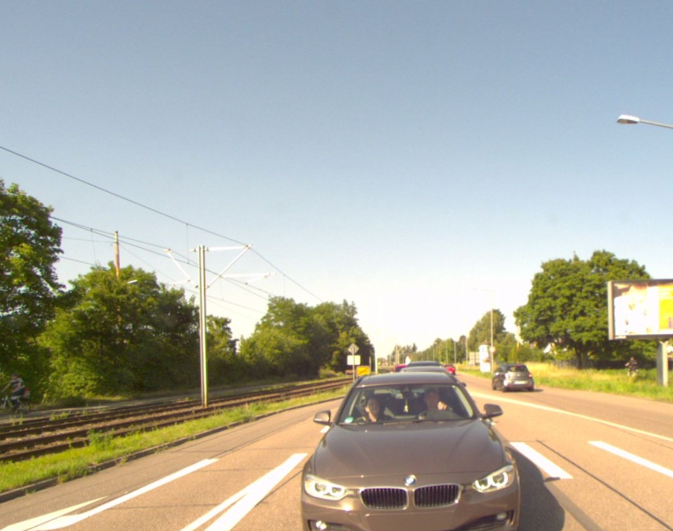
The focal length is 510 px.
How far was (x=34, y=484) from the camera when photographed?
792 cm

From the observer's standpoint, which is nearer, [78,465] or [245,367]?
[78,465]

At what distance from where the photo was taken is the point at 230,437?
1282 cm

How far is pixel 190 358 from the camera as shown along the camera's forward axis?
141 ft

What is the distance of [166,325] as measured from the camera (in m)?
40.1

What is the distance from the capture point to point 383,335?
79.2 meters

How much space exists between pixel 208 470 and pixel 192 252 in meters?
17.1

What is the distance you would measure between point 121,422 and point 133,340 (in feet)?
60.9

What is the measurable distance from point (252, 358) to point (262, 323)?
20.0 meters

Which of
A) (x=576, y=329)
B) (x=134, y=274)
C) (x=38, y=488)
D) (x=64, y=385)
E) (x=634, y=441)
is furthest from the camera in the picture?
(x=576, y=329)

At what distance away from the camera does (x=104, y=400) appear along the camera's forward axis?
31527mm

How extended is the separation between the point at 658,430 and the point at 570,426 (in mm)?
2005

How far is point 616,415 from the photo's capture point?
13.4m

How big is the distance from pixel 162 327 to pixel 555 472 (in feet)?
114

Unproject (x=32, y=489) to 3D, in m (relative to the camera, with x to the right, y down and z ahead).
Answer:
(-4.31, 3.26, 7.61)

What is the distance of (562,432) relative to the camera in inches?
413

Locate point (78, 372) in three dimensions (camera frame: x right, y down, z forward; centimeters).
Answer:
(-1537, 675, 3315)

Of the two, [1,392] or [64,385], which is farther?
[64,385]

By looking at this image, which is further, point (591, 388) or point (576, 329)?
point (576, 329)

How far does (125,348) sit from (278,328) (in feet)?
124

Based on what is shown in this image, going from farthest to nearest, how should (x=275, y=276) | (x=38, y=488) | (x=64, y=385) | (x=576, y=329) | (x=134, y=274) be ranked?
(x=576, y=329)
(x=134, y=274)
(x=64, y=385)
(x=275, y=276)
(x=38, y=488)

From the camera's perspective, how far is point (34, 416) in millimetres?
23718

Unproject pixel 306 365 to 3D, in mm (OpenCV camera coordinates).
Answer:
(-3876, 14833, 74204)
